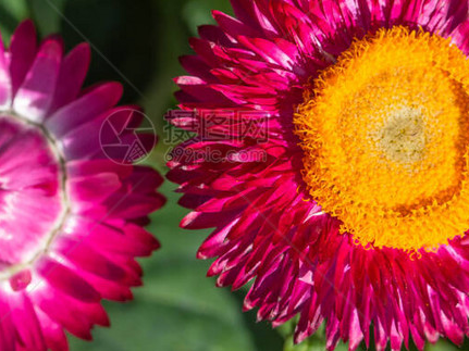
<question>What depth does the camera see the large green leaf @ <165, 341> at (centimetres)? Digits only.</question>
<answer>17.8</answer>
<question>If I drew a straight line from the large green leaf @ <165, 341> to the pink strawflower @ <381, 139>, how long would it be (centimetres)? Digits only.</question>
<answer>5.1</answer>
<question>How far back from the lens is the yellow flower disc (centimetres)? Digits only.</question>
<answer>14.4</answer>
<question>How far is point <39, 316> from where the picture was taken (centimetres)? Digits only.</question>
<answer>14.6</answer>
<question>What distance separates the pink strawflower @ <381, 139> from the camera (centimetres)? Digits only.</question>
<answer>14.4</answer>
<question>Compute the depth of point <50, 299> in camera coordinates. (in centimetres) Digits only.</question>
<answer>14.5</answer>
<question>Less than 30 centimeters from the camera: is that where point <21, 132> is? True or false?</question>
<answer>true</answer>
<question>Check whether the distance from the camera to point <95, 283> is below 29 centimeters. True or false?</question>
<answer>true</answer>
